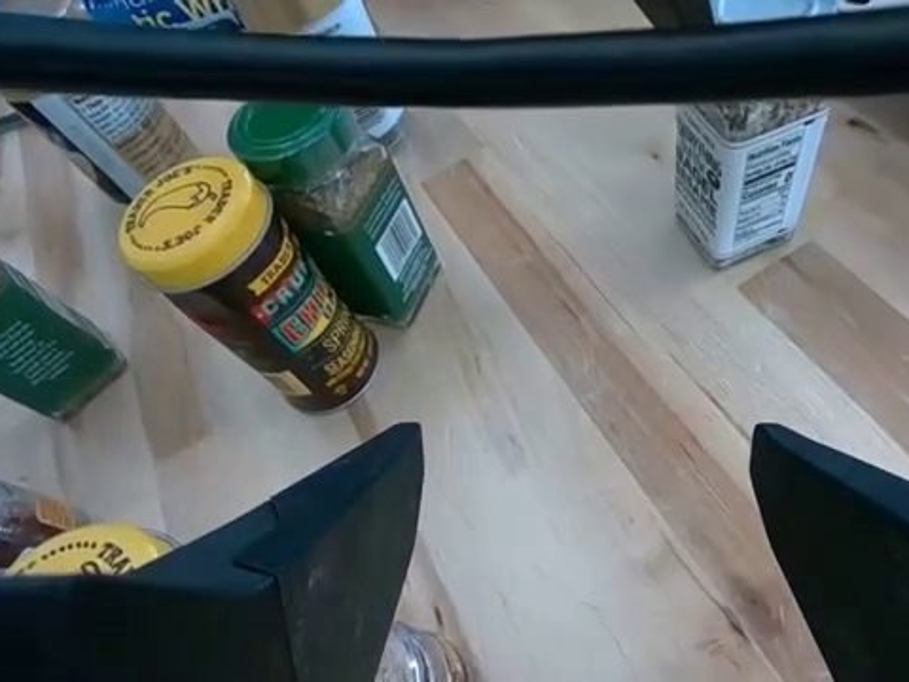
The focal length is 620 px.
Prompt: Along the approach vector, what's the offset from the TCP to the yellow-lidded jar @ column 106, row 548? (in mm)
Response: Along the tool axis, the yellow-lidded jar @ column 106, row 548 sits beyond the tool tip by 20 mm.

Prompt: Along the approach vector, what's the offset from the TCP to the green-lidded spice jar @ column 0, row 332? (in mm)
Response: Along the tool axis, the green-lidded spice jar @ column 0, row 332 sits beyond the tool tip by 149 mm.

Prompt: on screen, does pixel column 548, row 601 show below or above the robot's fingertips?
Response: In the shot, pixel column 548, row 601 is below the robot's fingertips.

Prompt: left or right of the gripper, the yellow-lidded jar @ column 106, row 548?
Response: In this image, the yellow-lidded jar @ column 106, row 548 sits on the gripper's left.

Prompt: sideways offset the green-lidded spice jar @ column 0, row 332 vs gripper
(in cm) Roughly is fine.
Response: To line the gripper up with the green-lidded spice jar @ column 0, row 332, it needs to move 24 cm left.

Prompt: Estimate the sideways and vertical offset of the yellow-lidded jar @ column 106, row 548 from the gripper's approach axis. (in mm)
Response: The in-plane displacement from the gripper axis to the yellow-lidded jar @ column 106, row 548 amounts to 109 mm left and 38 mm down.

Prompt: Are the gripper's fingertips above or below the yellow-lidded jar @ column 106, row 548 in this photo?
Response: The gripper's fingertips appear above the yellow-lidded jar @ column 106, row 548 in the photo.

